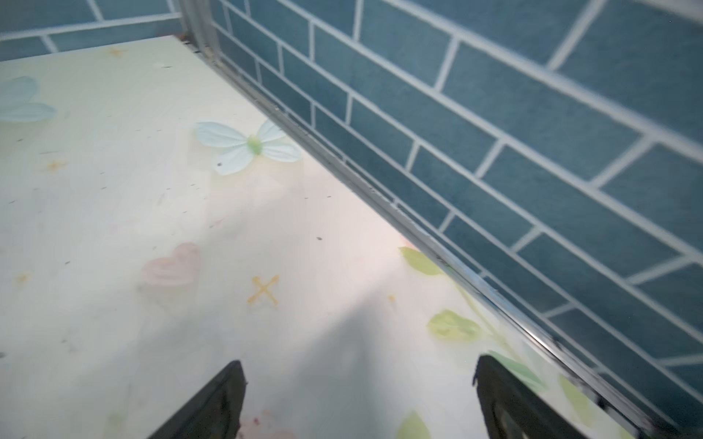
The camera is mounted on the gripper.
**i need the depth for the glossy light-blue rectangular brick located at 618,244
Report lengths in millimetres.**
172 mm.

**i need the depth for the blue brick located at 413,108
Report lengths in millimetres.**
226 mm.

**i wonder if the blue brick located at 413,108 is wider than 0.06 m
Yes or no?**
No.

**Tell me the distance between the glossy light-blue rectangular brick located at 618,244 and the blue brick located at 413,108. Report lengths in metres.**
0.180 m.

